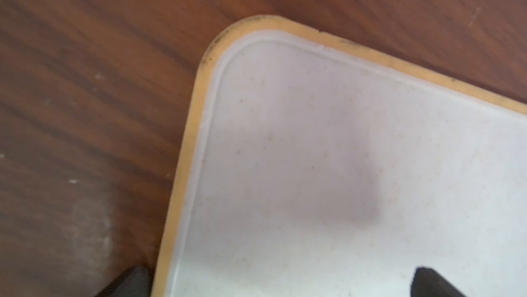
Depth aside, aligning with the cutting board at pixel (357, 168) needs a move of 0.03 meters right and 0.02 meters up.
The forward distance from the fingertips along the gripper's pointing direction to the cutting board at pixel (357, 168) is 0.03 meters.
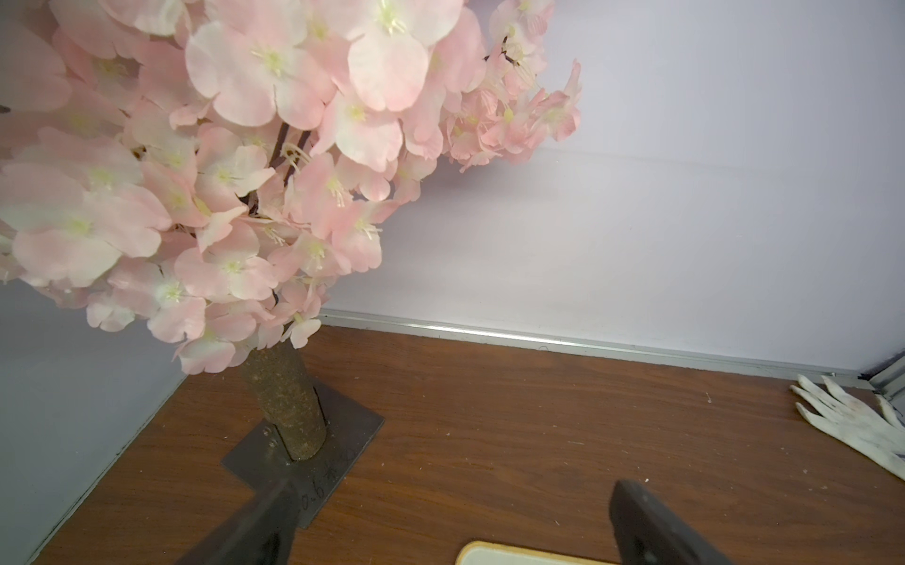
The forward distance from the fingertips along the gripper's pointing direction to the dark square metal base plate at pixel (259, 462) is 0.19 meters.
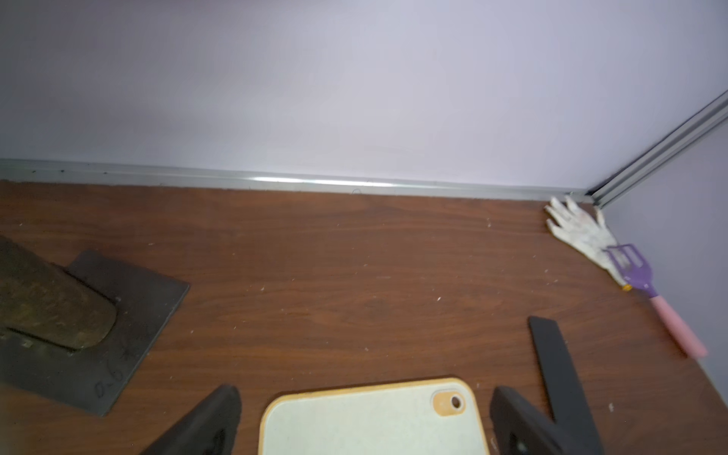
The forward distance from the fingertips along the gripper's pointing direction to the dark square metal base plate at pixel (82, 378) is 0.11 meters.
